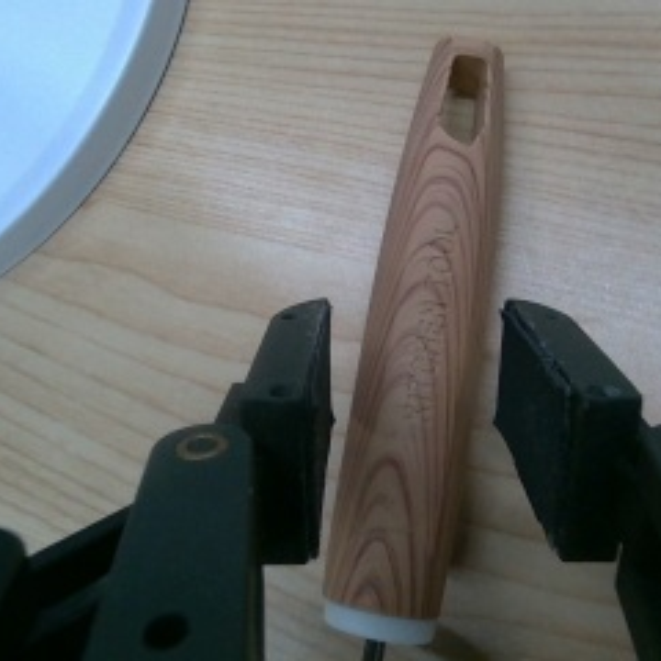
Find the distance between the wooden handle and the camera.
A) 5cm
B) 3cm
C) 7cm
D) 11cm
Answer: D
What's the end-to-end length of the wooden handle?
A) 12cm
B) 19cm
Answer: A
